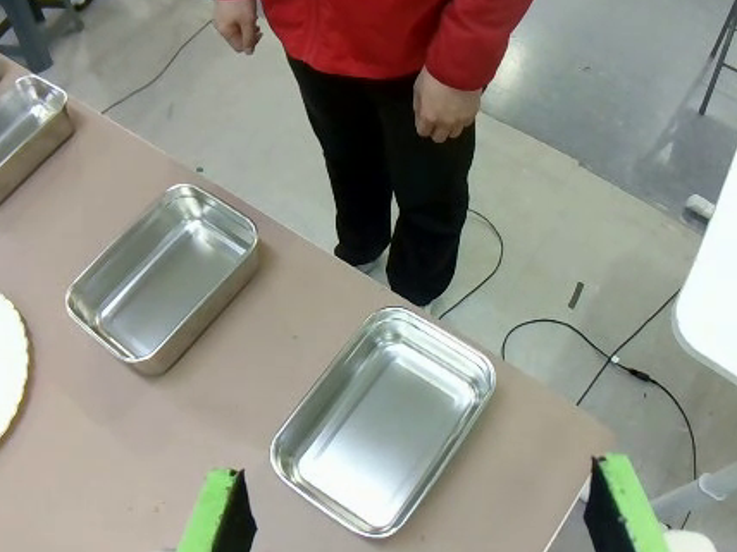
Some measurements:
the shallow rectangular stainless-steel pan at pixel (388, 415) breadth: 132 mm
